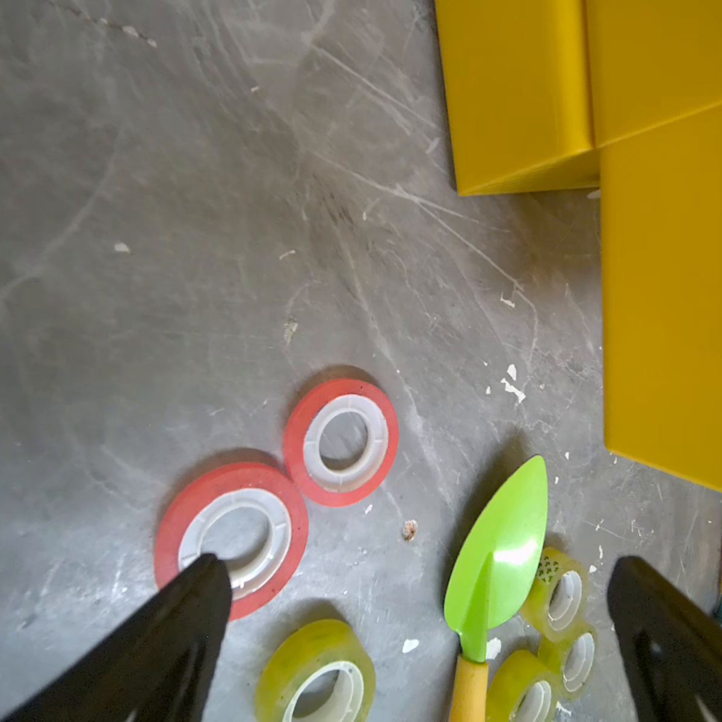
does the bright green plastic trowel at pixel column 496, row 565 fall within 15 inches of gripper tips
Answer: Yes.
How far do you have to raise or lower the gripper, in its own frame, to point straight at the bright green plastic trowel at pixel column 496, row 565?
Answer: Down: 5.1 inches.
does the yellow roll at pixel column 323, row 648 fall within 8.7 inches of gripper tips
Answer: Yes.
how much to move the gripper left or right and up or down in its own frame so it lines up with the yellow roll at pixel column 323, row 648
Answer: Left: 1.5 inches and down: 3.7 inches.
